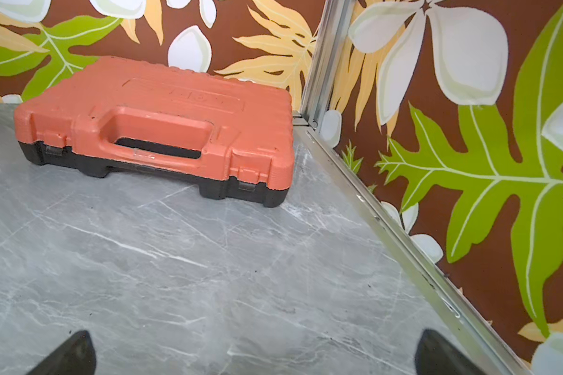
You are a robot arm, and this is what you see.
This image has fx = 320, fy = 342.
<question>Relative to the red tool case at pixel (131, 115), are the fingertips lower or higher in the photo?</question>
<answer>The fingertips are lower in the photo.</answer>
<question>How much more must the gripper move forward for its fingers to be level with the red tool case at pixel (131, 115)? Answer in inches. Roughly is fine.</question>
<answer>10 in forward.</answer>
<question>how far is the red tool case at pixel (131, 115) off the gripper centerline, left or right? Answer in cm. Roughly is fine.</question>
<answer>Approximately 12 cm left.</answer>
